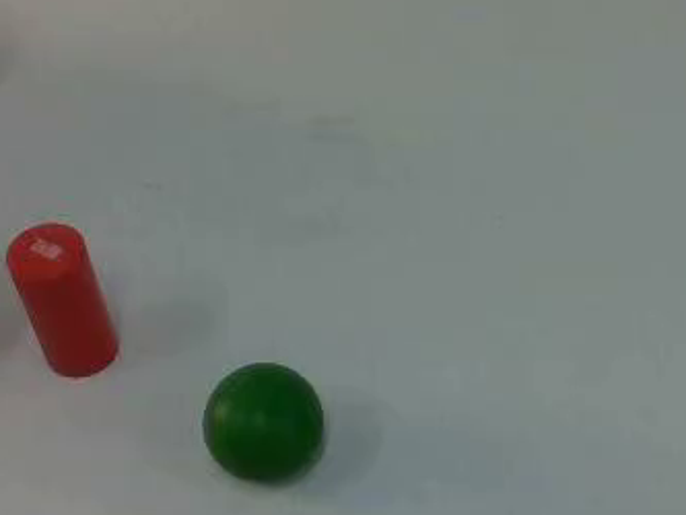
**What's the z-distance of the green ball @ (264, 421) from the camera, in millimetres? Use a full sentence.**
The z-distance from the camera to the green ball @ (264, 421) is 448 millimetres.

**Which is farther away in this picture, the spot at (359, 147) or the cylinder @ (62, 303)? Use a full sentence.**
Between the spot at (359, 147) and the cylinder @ (62, 303), the greater distance from the camera belongs to the spot at (359, 147).

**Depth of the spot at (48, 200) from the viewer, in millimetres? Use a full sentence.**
In this image, the depth of the spot at (48, 200) is roughly 593 millimetres.

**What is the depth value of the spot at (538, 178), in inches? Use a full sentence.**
In camera coordinates, the spot at (538, 178) has a depth of 22.9 inches.

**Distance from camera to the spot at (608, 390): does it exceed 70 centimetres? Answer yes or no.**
No.

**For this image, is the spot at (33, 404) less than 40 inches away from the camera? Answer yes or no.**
Yes.

